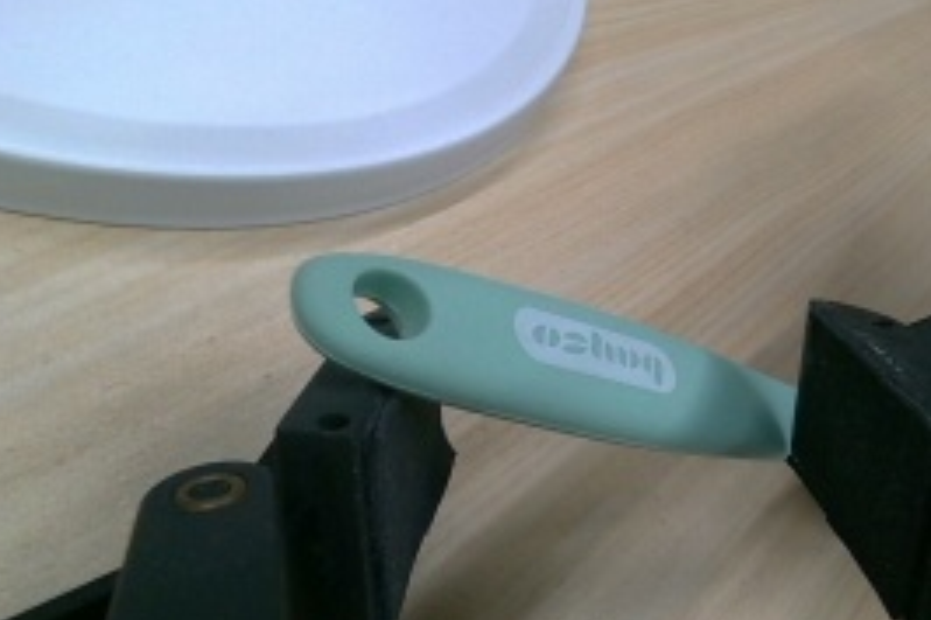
Q: camera to the teal handle distance pls
Give it in cm. Round it. Return JSON.
A: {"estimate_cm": 8}
